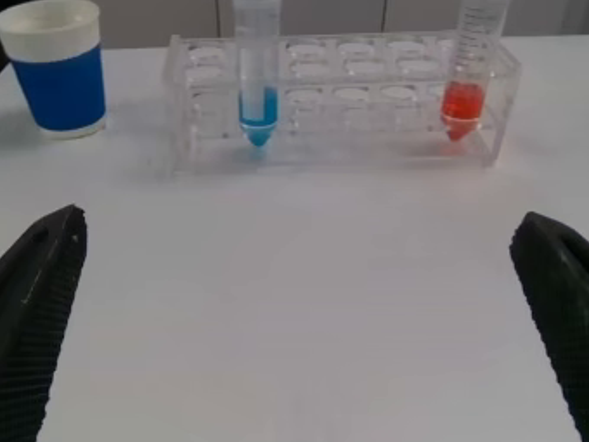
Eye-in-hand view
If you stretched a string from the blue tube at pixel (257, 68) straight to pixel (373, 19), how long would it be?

It's about 1.100 metres.

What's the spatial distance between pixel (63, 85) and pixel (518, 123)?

About 0.364 metres apart.

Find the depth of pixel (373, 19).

1.393 metres, roughly.

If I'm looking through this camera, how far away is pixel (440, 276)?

It's 0.332 metres away.

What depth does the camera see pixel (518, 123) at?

It's about 0.478 metres away.

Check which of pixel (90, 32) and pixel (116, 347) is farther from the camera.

Pixel (90, 32) is more distant.

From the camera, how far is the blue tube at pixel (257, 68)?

Approximately 0.383 metres.

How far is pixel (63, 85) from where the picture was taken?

0.417 metres from the camera.

